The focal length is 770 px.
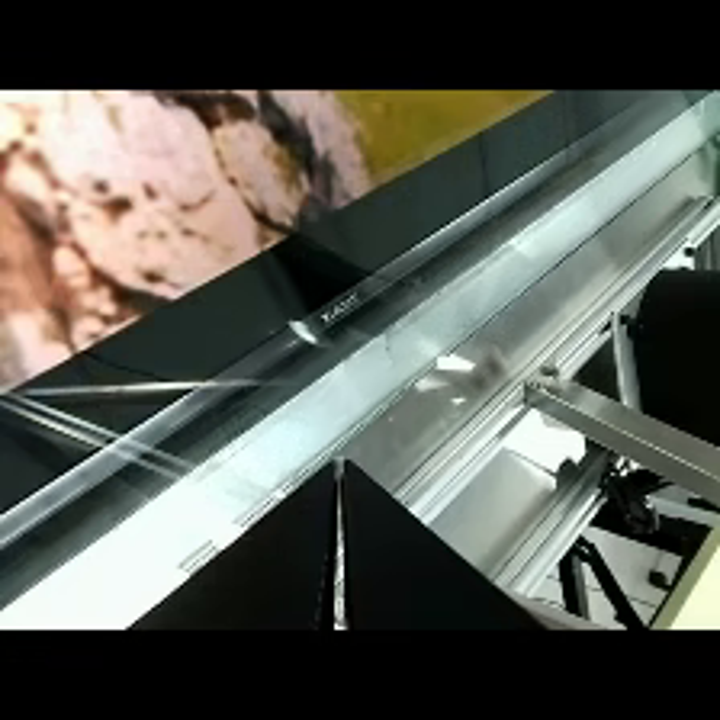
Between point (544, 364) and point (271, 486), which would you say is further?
point (544, 364)

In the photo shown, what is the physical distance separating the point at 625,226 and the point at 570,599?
0.31m

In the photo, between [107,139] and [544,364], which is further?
[544,364]

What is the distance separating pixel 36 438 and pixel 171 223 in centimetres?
11.1

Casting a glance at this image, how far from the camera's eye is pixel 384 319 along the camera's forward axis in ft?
1.45

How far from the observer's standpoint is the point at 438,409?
48.4 centimetres

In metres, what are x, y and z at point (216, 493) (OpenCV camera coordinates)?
(-0.056, 0.057, 0.364)

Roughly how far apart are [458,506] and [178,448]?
0.22m

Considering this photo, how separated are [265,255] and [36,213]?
119 millimetres

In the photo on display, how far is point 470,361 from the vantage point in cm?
49.8

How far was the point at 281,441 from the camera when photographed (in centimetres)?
38.9

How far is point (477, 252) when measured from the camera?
1.638ft

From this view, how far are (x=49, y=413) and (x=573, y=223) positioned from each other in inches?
16.07

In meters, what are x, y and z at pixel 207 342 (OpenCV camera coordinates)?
(-0.062, -0.014, 0.372)

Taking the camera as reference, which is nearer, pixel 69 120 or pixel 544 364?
pixel 69 120

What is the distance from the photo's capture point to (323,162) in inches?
16.06

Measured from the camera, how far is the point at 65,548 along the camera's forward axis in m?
0.33

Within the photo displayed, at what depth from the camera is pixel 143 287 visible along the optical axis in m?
0.34

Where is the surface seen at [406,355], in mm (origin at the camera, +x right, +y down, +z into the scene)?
(41, -10, 449)

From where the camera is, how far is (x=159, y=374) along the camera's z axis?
0.36 metres

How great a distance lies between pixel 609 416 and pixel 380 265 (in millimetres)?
166
